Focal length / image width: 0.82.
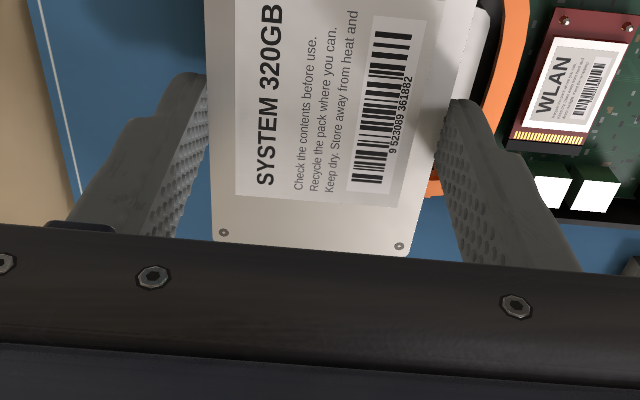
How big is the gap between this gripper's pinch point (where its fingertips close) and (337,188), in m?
0.025

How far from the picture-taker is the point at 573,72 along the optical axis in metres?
0.187

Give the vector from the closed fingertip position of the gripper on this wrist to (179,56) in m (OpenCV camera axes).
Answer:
(-0.056, -0.029, 0.042)

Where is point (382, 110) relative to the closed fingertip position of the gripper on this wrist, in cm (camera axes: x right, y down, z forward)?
(1.7, 0.0, -0.8)

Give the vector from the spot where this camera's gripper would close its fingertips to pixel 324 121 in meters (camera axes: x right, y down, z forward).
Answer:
(0.000, 0.003, -0.005)

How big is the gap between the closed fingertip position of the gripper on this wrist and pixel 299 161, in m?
0.017

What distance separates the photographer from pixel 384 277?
0.076 metres

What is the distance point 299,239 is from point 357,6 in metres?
0.082

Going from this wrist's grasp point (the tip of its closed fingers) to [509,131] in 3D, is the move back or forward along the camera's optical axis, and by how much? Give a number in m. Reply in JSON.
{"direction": "forward", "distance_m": 0.045}

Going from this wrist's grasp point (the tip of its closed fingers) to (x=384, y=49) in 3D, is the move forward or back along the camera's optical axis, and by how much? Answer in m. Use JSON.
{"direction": "back", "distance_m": 0.019}

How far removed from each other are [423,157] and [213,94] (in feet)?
0.218

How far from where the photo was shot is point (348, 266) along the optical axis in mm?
77

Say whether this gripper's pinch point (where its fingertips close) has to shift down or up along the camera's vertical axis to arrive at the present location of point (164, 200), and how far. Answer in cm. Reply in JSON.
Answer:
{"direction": "down", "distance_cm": 2.6}

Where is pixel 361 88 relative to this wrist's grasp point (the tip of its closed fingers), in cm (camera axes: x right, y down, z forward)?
(1.0, -0.6, -1.2)

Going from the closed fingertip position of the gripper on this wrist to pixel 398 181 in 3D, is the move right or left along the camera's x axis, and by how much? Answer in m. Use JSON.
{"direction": "right", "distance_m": 0.024}

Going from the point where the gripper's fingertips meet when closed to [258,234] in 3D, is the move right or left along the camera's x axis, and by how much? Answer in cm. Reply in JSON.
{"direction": "left", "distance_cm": 2.3}

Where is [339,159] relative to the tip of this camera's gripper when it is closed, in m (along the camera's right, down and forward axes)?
(0.004, 0.013, 0.003)

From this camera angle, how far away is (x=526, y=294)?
0.076m

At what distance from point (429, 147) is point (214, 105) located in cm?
6.6

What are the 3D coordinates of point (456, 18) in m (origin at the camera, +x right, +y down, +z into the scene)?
(0.036, -0.048, 0.138)
